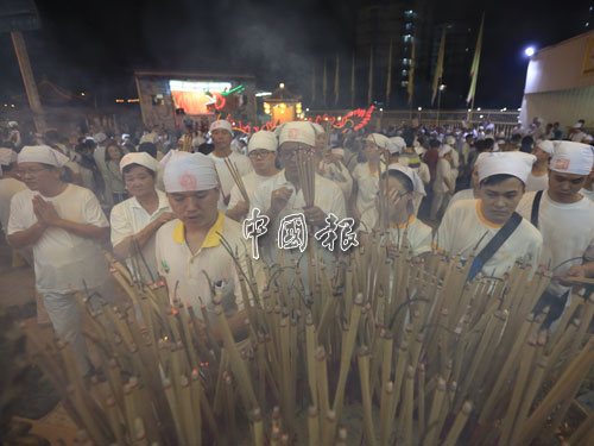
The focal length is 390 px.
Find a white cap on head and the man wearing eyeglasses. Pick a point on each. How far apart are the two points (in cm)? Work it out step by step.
White cap on head: pixel (505, 164), depth ~ 185.5 cm
Man wearing eyeglasses: pixel (59, 240), depth ~ 223.7 cm
Gap in the image plane ~ 240.5 cm
Depth gap = 223.7 - 185.5 = 38.2 cm
Straight-line distance = sqrt(gap in the image plane**2 + depth gap**2) = sqrt(240.5**2 + 38.2**2) = 243.5 cm
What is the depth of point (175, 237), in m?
1.821
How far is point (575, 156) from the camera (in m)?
1.998
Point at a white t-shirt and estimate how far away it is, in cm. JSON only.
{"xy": [62, 244], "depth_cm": 223.6}
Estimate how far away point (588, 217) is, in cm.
208.2
